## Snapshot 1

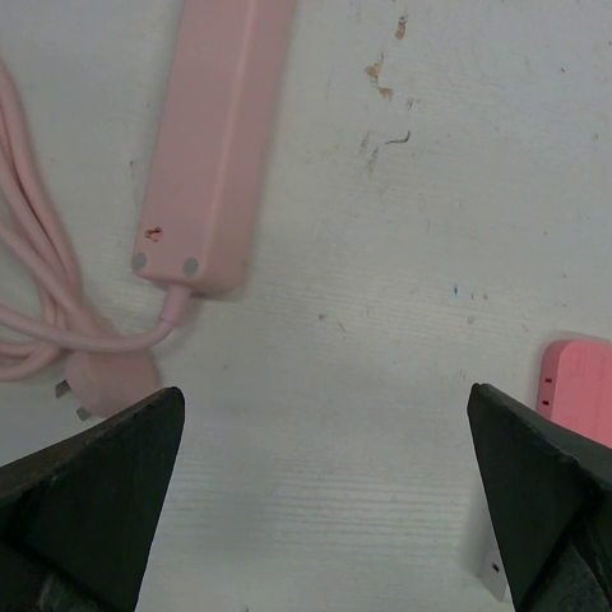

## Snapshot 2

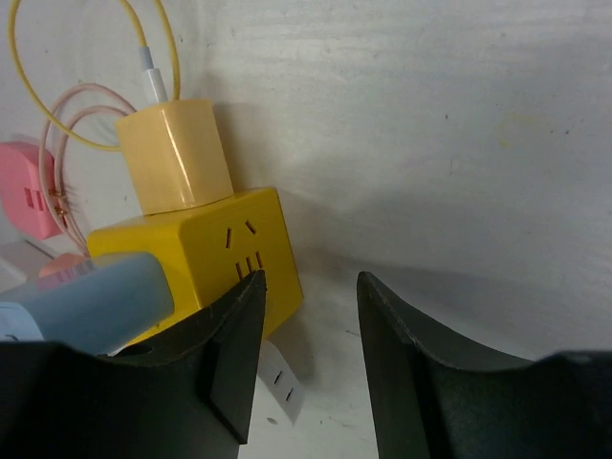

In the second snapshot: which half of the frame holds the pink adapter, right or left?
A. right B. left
B
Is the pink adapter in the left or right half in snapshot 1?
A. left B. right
A
